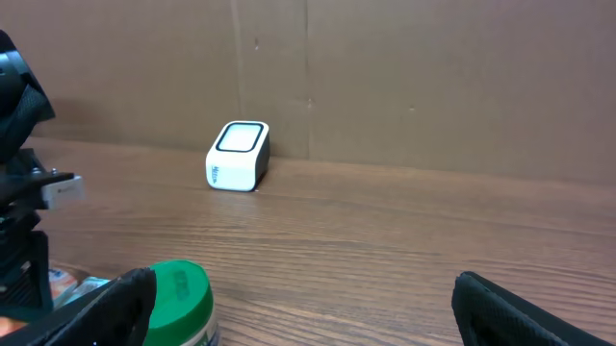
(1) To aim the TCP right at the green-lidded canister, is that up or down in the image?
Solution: Direction: down.
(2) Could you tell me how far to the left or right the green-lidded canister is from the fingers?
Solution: I'd say 82 millimeters left.
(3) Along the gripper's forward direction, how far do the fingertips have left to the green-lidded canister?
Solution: Roughly 76 millimeters.
